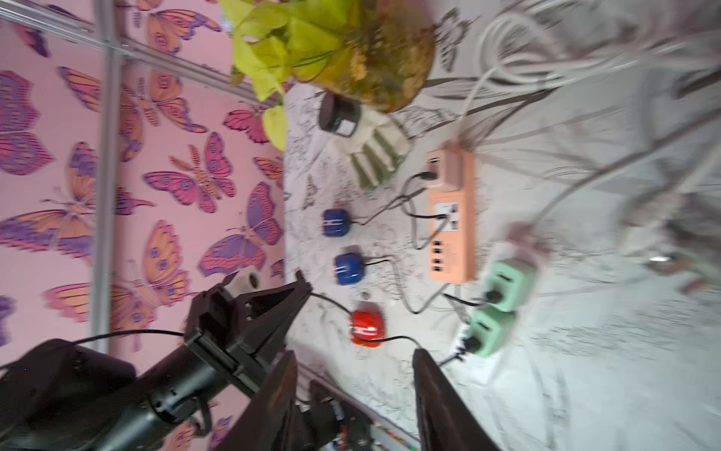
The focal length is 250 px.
- sensor-to-red shaver at x=366, y=328 distance (millimeters): 428
- fingertip-to-glove at x=374, y=151 distance (millimeters): 396
- range to the blue shaver at x=349, y=270 from gripper tips (millimeters): 373
- the red shaver at x=366, y=328 left or right of hand: right
